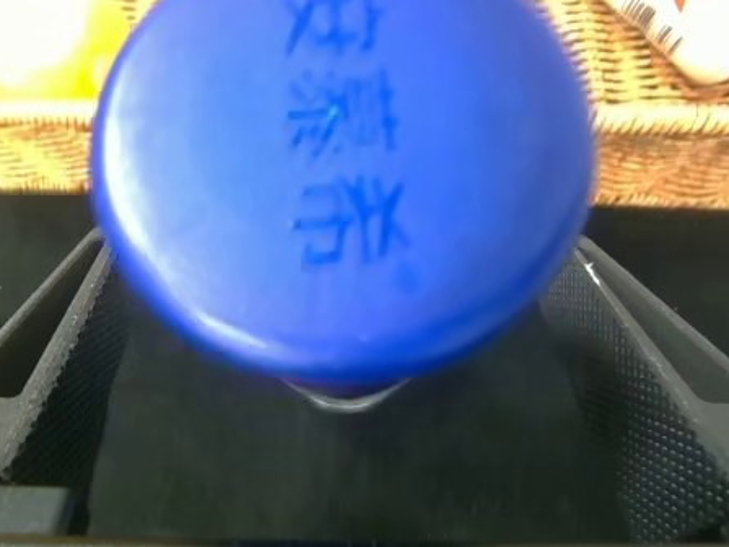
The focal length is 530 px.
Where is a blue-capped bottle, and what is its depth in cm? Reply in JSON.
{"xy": [342, 147], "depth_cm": 6.3}
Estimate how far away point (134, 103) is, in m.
0.066
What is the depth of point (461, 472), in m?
0.190
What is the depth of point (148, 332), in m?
0.220
